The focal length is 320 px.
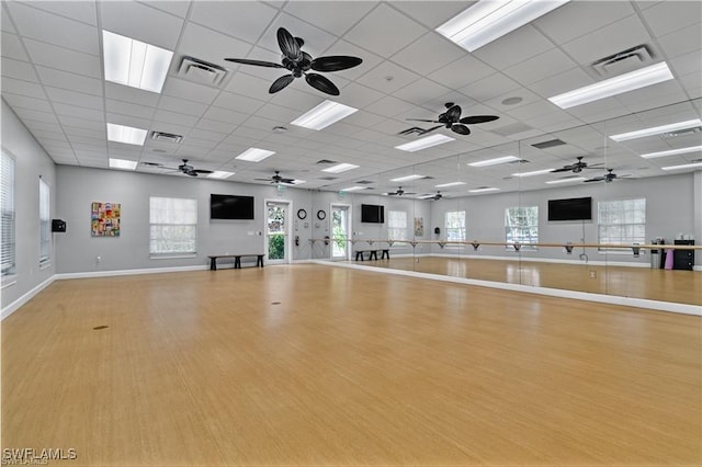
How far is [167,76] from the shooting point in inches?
160

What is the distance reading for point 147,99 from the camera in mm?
4719

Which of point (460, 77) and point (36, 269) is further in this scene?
point (36, 269)

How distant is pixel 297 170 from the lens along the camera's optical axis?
384 inches

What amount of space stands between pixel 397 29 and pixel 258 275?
7512 mm

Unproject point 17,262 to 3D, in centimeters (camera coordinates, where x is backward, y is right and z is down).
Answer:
(-517, -546, 48)

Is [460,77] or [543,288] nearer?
[460,77]

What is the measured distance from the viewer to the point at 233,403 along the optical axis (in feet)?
7.02

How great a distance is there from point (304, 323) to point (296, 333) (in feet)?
1.38

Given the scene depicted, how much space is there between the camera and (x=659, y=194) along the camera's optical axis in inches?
223

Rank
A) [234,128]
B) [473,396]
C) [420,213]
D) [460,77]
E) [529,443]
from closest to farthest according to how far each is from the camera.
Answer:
[529,443], [473,396], [460,77], [234,128], [420,213]

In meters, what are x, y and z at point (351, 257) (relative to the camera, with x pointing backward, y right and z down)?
(-12.37, 0.02, 0.92)

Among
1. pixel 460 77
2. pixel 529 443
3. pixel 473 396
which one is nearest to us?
pixel 529 443

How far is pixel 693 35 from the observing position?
3.24 meters

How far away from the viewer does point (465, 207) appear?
8.51 m

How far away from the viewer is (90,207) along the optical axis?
29.8ft

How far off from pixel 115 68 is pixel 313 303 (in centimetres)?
421

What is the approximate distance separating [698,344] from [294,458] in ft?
14.1

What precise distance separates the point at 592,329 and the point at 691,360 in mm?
994

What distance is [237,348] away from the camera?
3.23 meters

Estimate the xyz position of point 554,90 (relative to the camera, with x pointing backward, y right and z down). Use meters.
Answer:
(-4.50, 2.90, -2.04)

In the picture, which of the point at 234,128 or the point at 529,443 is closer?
the point at 529,443

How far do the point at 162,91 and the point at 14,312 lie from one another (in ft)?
13.2
